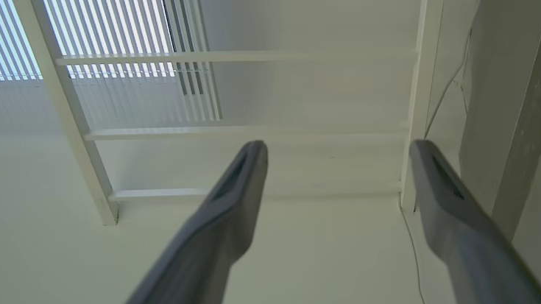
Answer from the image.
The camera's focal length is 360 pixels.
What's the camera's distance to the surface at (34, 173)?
1.184 meters
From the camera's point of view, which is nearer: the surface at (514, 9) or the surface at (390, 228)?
The surface at (514, 9)
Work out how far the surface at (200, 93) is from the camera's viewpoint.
1.065 meters
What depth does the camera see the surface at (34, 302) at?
1.083 meters
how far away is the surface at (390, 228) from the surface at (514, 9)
0.631 meters
